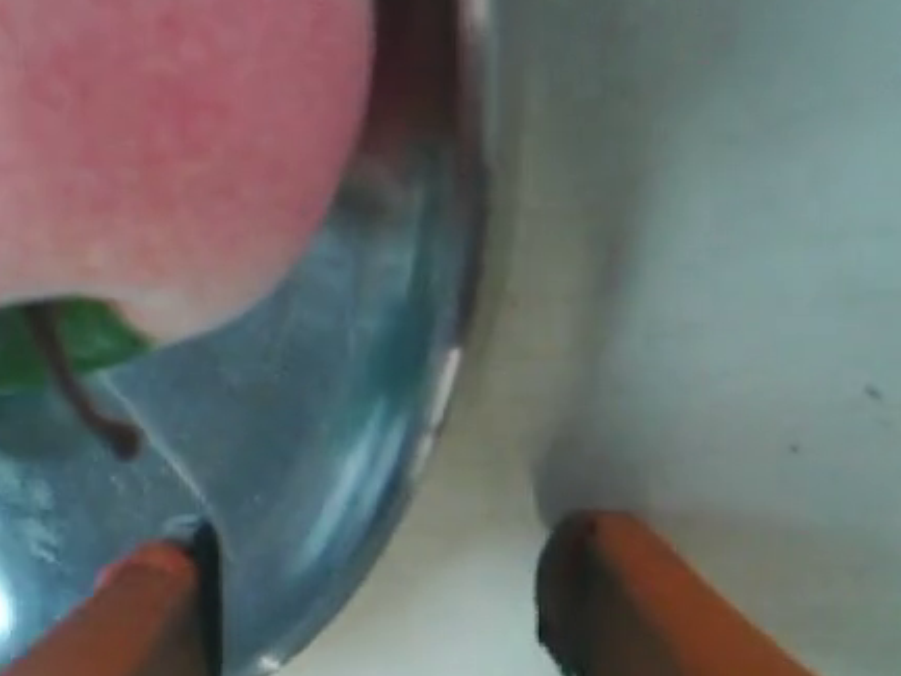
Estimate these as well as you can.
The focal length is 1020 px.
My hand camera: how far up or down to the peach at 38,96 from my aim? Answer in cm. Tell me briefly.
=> Jog 6.1 cm up.
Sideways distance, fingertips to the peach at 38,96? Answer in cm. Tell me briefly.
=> That's 2.7 cm to the left.
